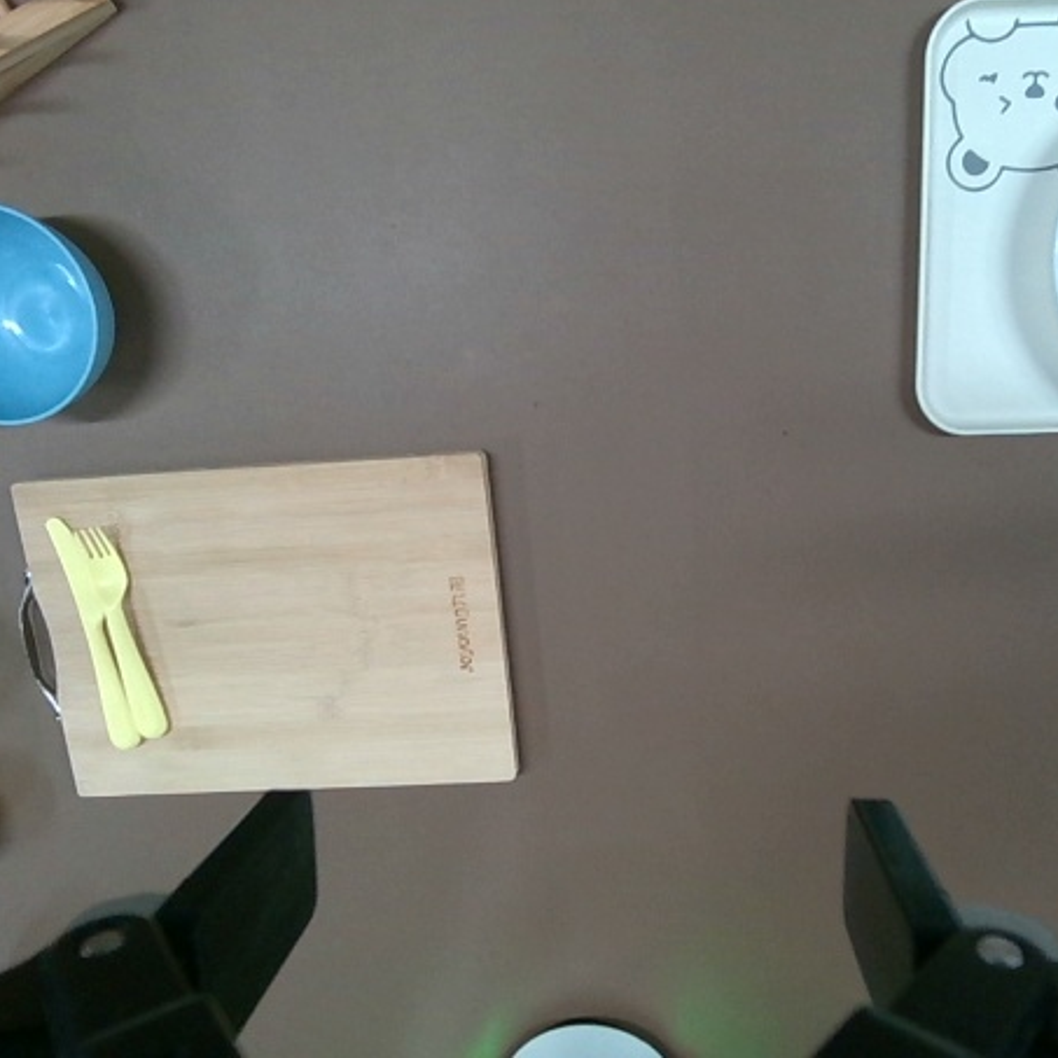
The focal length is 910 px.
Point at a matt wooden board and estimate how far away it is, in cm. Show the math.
Pixel: (316, 603)
Opposite edges: (54, 645), (500, 616)
Size in pixels = √((500 - 54)² + (645 - 616)²) = 447 px
Actual size ≈ 32.2 cm
Depth = focal length × actual size / size in pixels = 910 × 32.2 / 447 = 65.6 cm
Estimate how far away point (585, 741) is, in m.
0.657
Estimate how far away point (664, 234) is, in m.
0.583
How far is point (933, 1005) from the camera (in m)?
0.093
